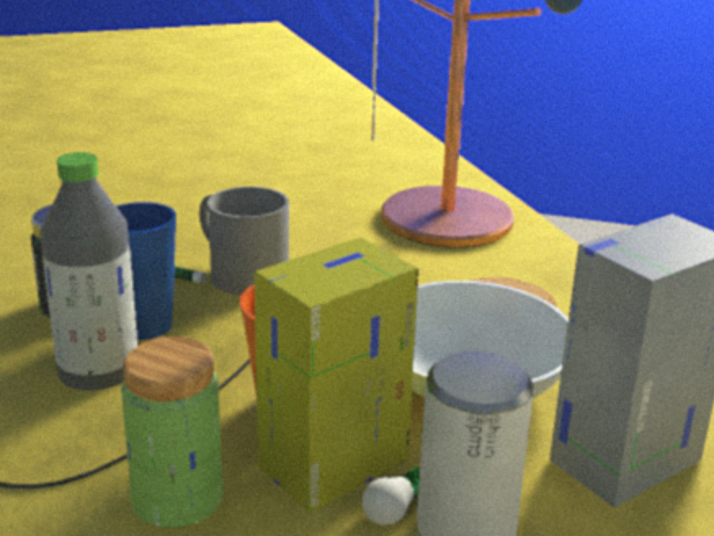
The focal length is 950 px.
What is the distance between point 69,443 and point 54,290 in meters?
0.12

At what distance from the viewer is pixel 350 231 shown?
106.1cm

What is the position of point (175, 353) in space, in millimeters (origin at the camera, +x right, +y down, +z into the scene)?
(-116, 55, 611)

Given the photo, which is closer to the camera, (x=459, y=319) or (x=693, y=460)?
(x=693, y=460)

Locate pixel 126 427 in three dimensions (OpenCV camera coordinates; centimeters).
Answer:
(-14.6, 10.1, 61.1)

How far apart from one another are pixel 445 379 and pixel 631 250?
155 millimetres

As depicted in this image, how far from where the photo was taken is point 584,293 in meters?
0.63

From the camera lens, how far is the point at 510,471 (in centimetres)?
58.5

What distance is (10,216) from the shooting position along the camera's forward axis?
1.07m

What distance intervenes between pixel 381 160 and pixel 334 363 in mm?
685

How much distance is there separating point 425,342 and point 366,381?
0.20m

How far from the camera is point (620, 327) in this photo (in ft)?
2.01

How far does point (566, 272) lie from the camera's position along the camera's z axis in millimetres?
984

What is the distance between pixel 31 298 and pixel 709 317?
61.1 cm

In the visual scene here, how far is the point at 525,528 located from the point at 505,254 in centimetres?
42.3

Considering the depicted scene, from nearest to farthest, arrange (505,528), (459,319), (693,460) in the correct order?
(505,528) < (693,460) < (459,319)

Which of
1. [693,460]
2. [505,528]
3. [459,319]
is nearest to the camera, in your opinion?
[505,528]

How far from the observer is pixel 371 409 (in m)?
0.65

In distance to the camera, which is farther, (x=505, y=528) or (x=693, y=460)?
(x=693, y=460)

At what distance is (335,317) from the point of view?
1.957ft

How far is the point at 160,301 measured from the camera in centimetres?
83.4

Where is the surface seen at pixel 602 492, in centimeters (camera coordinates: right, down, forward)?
(17.2, 15.7, 66.8)
